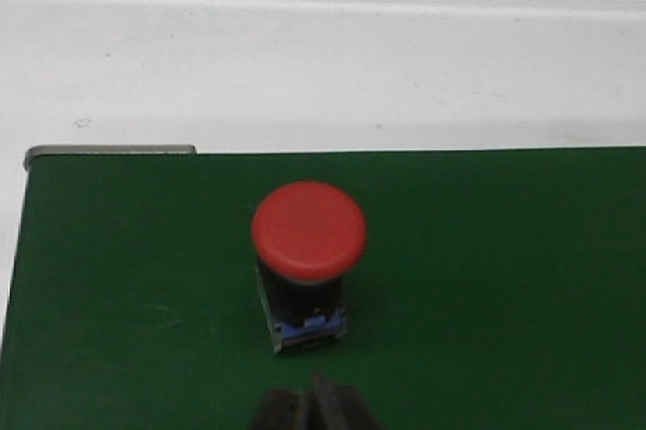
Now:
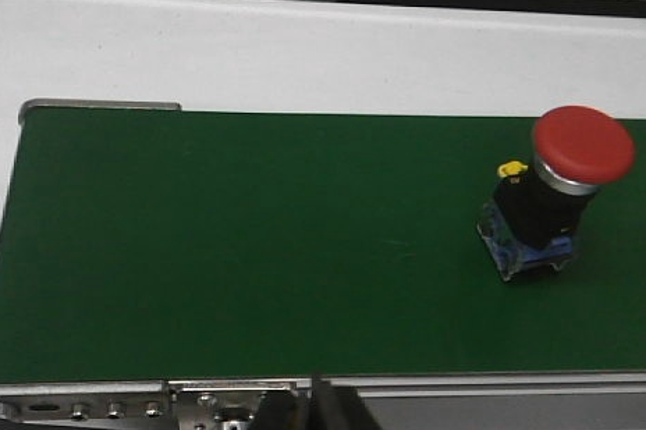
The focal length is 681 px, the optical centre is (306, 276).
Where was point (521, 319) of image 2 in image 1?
[559, 388]
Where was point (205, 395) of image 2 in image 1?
out of view
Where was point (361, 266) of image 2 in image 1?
[387, 329]
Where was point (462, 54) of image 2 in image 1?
[496, 50]
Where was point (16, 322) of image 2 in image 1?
[29, 403]
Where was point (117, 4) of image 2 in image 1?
[125, 4]
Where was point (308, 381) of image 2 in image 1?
out of view
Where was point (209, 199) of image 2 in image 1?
[226, 255]
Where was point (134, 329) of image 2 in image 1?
[151, 408]
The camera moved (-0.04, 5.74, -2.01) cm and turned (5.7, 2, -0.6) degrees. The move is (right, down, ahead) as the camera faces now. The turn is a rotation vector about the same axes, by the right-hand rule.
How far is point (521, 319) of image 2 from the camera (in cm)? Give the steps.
Same point in image 1: (559, 388)
Lens distortion: small
Without the rotation = (559, 388) rotated by (-5.7, -2, 0.6) degrees = (536, 460)
Parallax in y = 460 − 319 = 141 px
Pixels from centre = 460 − 276 = 184 px
Depth = (focal length × move down − pixels from centre × move ahead) / parallax = (681 × 5.74 − 184 × (-2.01)) / 141 = (3908.94 − (-369.84)) / 141 = 4278.78 / 141 = 30.3 cm
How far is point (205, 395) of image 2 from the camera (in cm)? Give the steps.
Same point in image 1: out of view, so can't triangulate
Depth ≈ 28.3 cm
